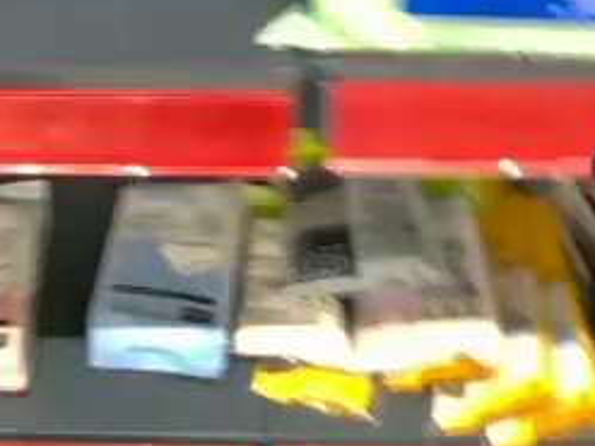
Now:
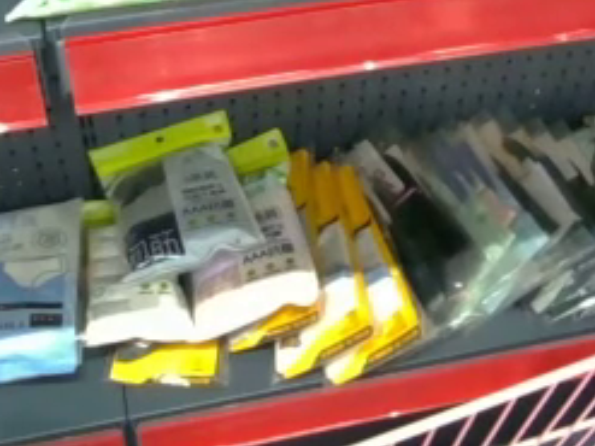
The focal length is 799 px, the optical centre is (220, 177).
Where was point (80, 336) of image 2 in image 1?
[229, 340]
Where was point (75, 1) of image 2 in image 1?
[351, 38]
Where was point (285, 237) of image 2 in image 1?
[469, 277]
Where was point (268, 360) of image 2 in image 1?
[425, 404]
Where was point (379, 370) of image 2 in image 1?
[553, 442]
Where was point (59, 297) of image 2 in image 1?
[212, 293]
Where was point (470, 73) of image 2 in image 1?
out of view
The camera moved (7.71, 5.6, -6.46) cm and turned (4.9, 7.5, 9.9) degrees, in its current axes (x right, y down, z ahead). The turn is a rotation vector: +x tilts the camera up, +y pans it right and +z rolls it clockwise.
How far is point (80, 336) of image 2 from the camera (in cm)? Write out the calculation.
Match in image 1: (229, 340)
Lens distortion: small
Without the rotation = (229, 340) rotated by (-4.9, -7.5, -9.9) degrees = (158, 418)
Disparity in y = 418 - 336 = 82 px
Pixels from centre = 418 - 177 = 241 px
Depth = (focal length · move down - pixels from centre · move ahead) / disparity = (799 · 5.6 - 241 · (-6.46)) / 82 = (4474.4 - (-1556.86)) / 82 = 6031.26 / 82 = 73.6 cm
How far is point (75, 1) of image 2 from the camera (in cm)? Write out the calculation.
Match in image 1: (351, 38)
Lens distortion: small
Without the rotation = (351, 38) rotated by (-4.9, -7.5, -9.9) degrees = (225, 97)
Disparity in x = 225 - 75 = 150 px
Pixels from centre = 225 - 220 = 5 px
Depth = (focal length · move right - pixels from centre · move ahead) / disparity = (799 · 7.71 - 5 · (-6.46)) / 150 = (6160.29 - (-32.3)) / 150 = 6192.59 / 150 = 41.3 cm
